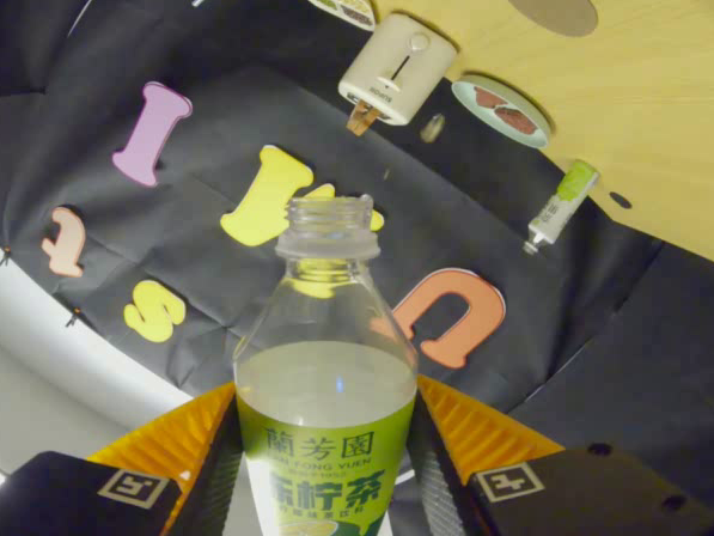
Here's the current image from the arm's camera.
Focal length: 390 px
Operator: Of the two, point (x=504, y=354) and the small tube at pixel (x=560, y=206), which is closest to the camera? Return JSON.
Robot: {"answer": "small tube at pixel (x=560, y=206)"}
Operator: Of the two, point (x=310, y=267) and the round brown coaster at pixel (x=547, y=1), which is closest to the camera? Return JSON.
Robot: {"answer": "point (x=310, y=267)"}
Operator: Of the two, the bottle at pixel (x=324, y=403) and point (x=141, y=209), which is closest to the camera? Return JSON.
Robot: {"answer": "bottle at pixel (x=324, y=403)"}
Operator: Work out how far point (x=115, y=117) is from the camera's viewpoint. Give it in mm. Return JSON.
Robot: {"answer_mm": 809}
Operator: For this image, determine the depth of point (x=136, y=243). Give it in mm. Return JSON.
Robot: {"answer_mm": 942}
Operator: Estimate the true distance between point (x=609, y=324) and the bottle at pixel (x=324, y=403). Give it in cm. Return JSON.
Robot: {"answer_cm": 106.9}
